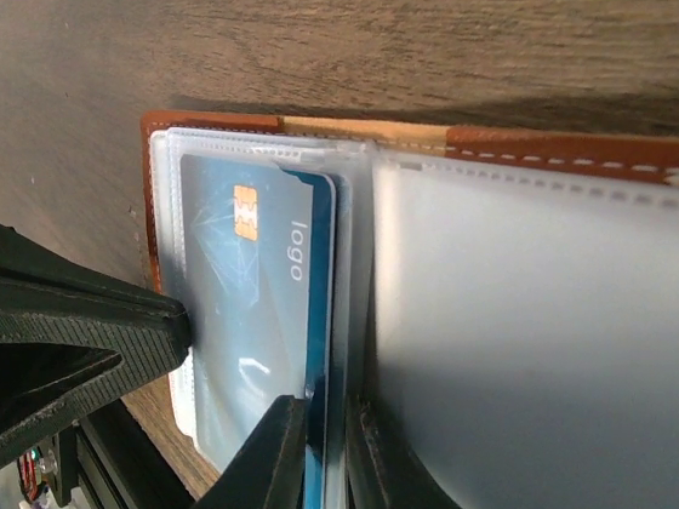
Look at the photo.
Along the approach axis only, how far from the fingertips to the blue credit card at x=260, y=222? About 2.2 centimeters.
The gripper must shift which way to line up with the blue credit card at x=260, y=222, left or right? For the blue credit card at x=260, y=222, it's left.
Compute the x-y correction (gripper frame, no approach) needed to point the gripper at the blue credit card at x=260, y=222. Move the gripper 1.4 centimeters to the left and 3.5 centimeters up.
